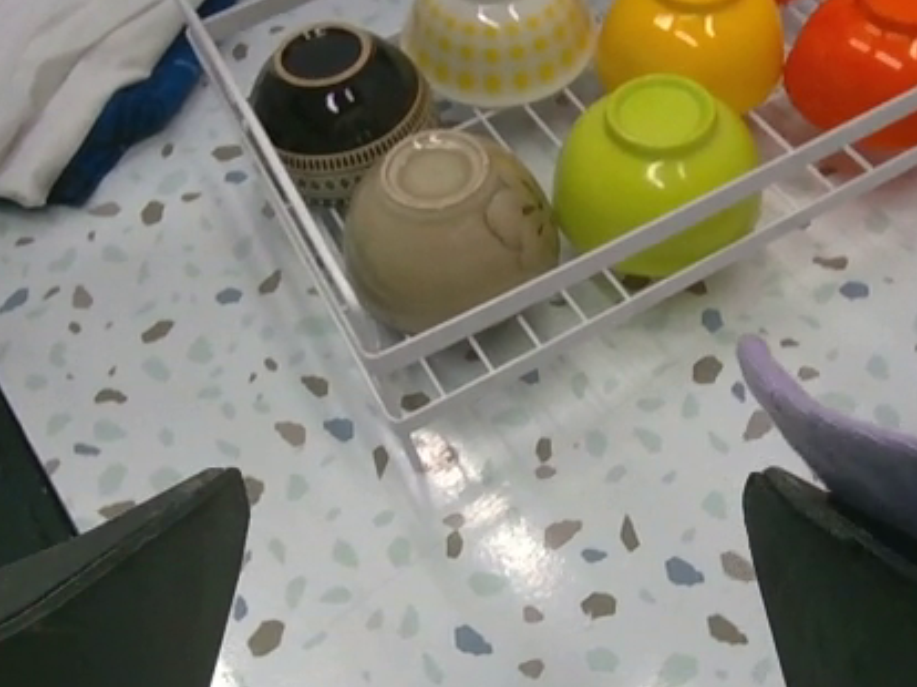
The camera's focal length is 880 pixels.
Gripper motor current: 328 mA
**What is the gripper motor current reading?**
The gripper motor current is 328 mA.

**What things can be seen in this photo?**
Bowls, a wire rack, folded cloth, a purple object, gripper fingers, a countertop

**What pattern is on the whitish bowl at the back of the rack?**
Yellow dots

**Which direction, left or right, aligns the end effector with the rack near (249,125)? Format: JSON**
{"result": "left"}

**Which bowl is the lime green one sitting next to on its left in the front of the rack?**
The lime green bowl is next to a beige-brown bowl.

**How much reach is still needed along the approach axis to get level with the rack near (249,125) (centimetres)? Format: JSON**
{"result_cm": 29.8}

